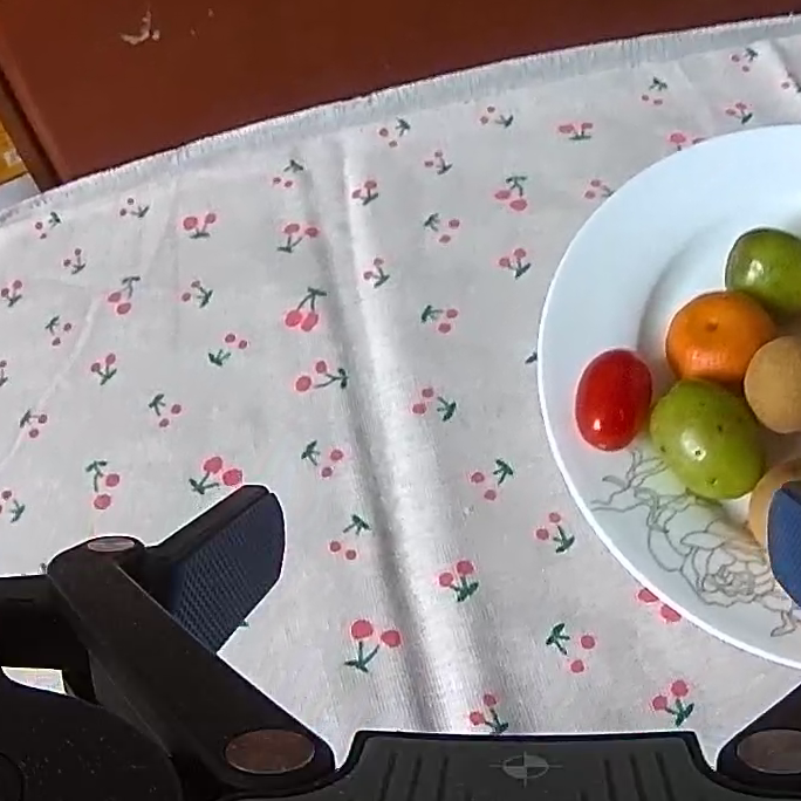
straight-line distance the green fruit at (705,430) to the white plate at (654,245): 8.5 cm
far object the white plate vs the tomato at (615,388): the white plate
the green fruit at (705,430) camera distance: 22.9 cm
